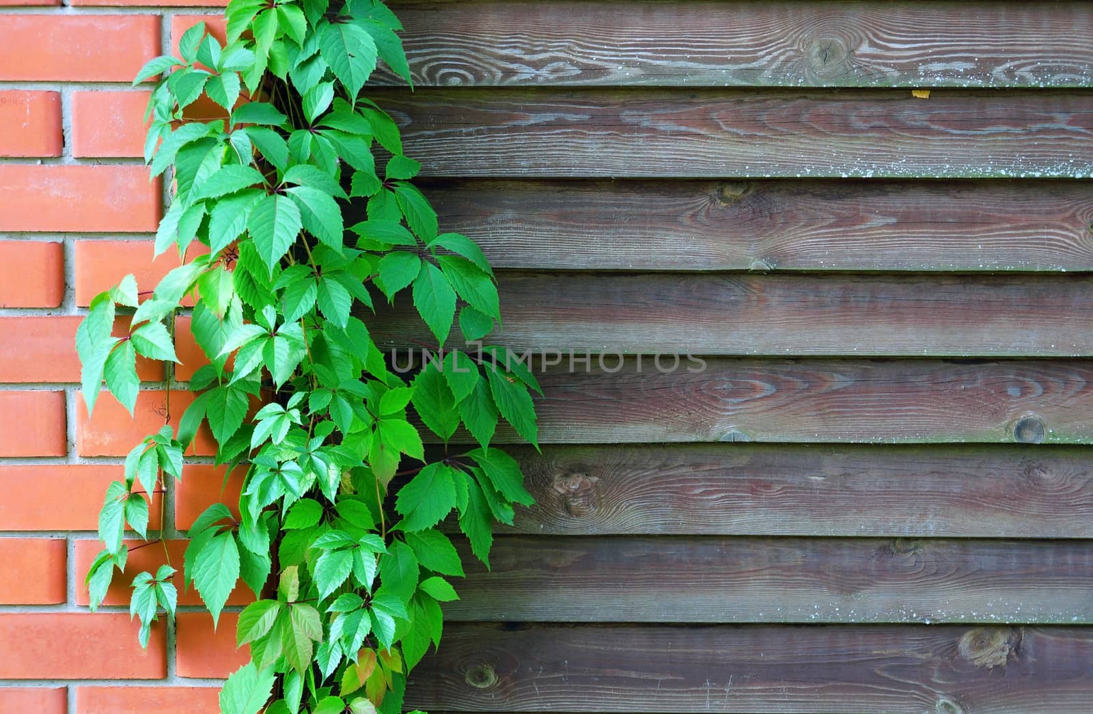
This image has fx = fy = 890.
est. length of the green leaf at (216, 572) ... 10 cm
estimated width of the green leaf at (216, 572) ... 5 cm
the green leaf at (216, 572) z distance from camera ... 93 cm
